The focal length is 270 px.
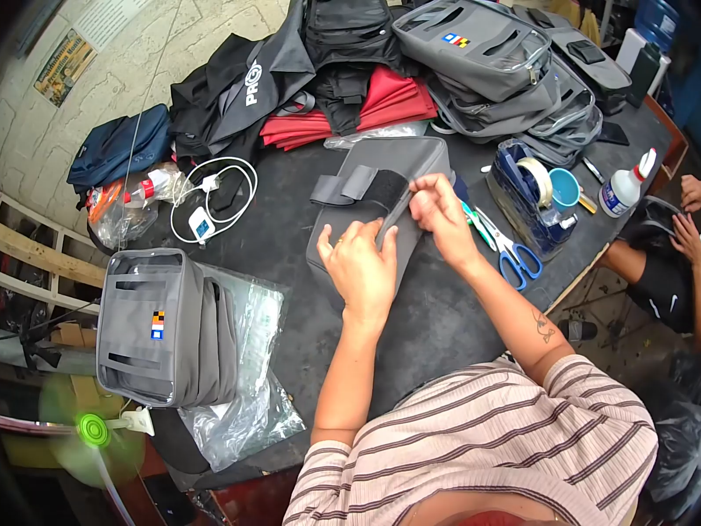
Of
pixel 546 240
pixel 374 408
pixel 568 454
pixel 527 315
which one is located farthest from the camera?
pixel 374 408

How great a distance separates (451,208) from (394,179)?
0.262 ft

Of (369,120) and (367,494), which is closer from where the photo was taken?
(367,494)

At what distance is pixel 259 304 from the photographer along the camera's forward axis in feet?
1.751

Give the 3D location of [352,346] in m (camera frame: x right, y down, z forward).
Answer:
(0.002, 0.098, 0.305)

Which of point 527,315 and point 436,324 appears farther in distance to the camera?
point 436,324

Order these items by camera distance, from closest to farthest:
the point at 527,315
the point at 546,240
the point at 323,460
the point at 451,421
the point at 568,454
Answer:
the point at 568,454
the point at 451,421
the point at 323,460
the point at 527,315
the point at 546,240

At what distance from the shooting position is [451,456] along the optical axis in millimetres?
182

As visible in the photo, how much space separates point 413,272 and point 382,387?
0.216 m

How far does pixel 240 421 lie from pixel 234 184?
0.585 m

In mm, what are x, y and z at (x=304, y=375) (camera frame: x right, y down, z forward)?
(-89, 214, 478)

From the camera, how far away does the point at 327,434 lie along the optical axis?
0.312 metres

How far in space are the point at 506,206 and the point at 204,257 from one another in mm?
703

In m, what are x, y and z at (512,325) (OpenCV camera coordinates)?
(0.211, 0.083, 0.300)

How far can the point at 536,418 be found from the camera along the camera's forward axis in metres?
0.169

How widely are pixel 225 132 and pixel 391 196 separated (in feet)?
1.624

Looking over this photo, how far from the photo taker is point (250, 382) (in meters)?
0.485

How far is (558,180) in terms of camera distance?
40.5 centimetres

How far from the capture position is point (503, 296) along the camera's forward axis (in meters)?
0.301

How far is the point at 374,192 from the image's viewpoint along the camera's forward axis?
1.064 ft

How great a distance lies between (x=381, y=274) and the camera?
29.1 centimetres

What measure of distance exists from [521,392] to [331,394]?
23.2 cm
